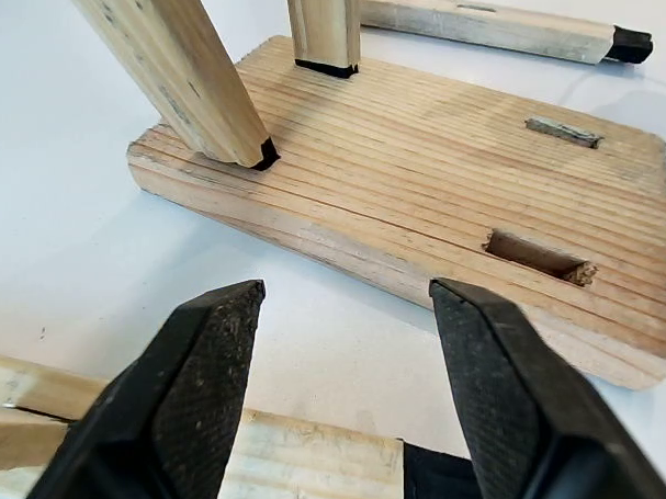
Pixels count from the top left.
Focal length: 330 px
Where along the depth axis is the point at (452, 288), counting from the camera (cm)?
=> 8.7
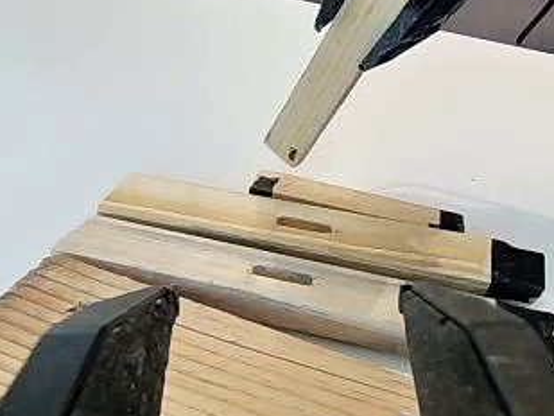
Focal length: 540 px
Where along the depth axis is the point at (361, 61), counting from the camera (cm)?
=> 25.9
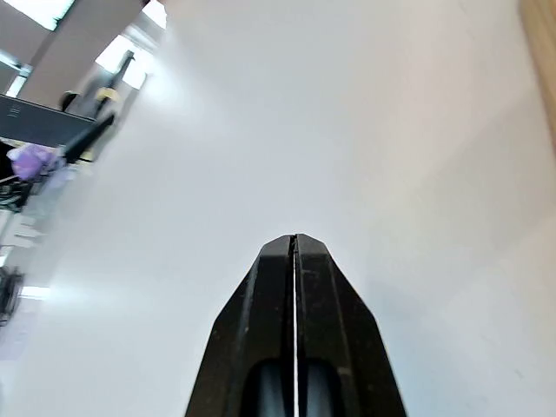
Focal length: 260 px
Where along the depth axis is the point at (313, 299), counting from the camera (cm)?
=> 6.5
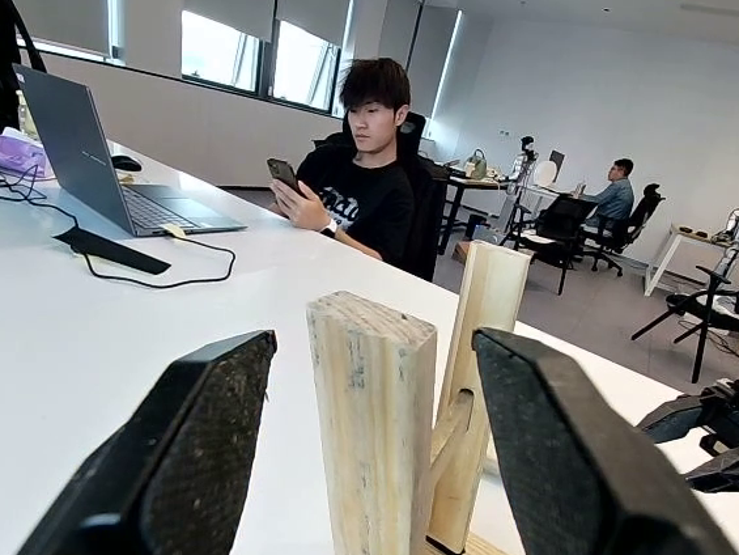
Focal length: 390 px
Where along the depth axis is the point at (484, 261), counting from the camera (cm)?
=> 23.6
